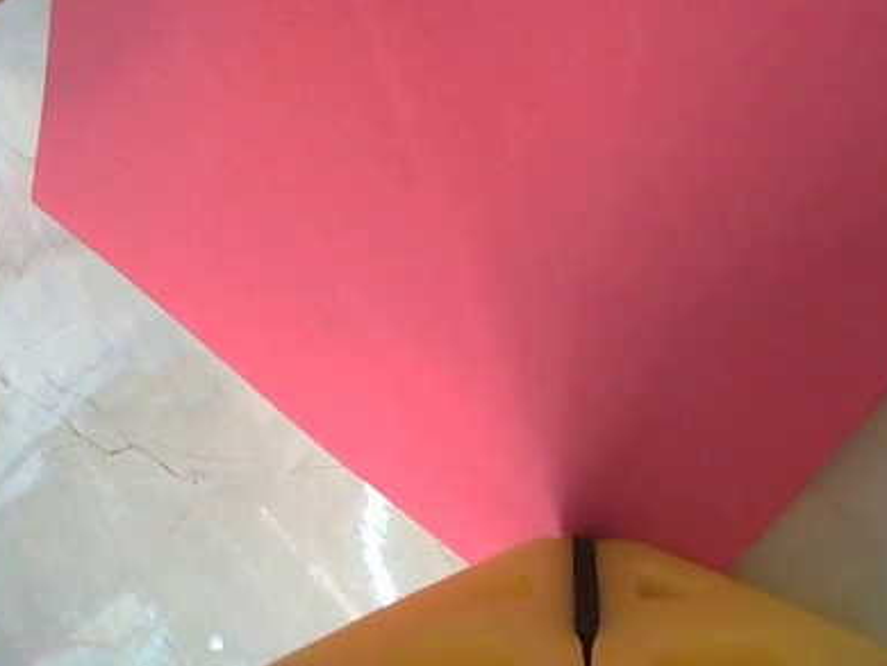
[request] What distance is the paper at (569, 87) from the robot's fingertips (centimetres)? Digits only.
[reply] 5.3
